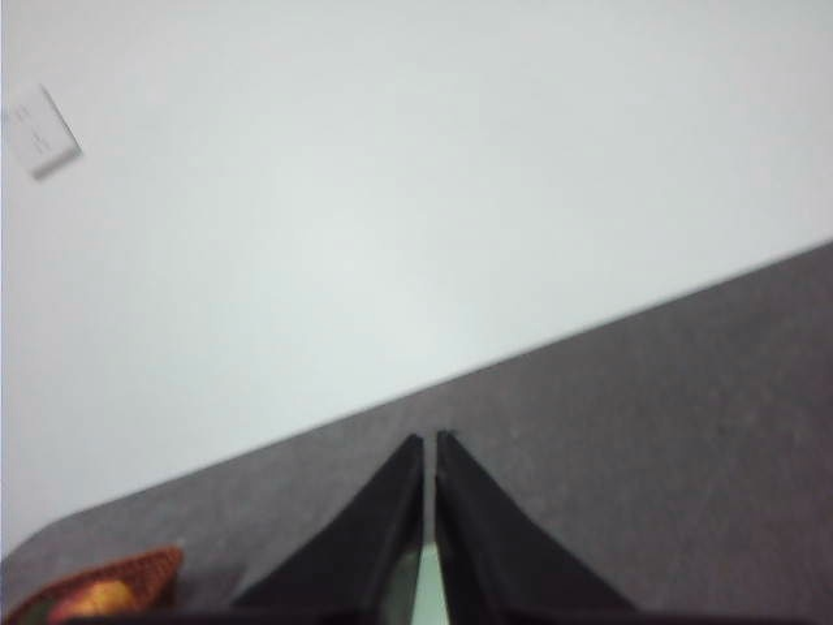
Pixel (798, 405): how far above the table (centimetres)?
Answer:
About 0.0 cm.
